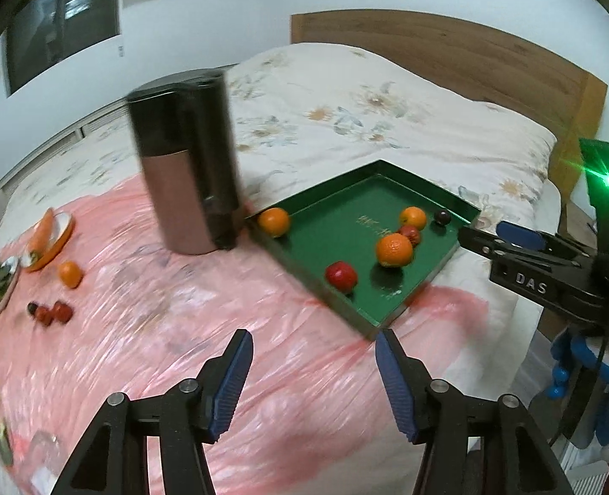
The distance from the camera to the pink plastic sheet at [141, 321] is 25.0 cm.
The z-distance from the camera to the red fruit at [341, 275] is 26.1 cm.
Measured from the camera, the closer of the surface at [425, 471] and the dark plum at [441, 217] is the surface at [425, 471].
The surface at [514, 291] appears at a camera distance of 11.4 cm.
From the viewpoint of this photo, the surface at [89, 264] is 31.9 cm away.
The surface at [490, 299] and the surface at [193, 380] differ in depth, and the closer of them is the surface at [193, 380].
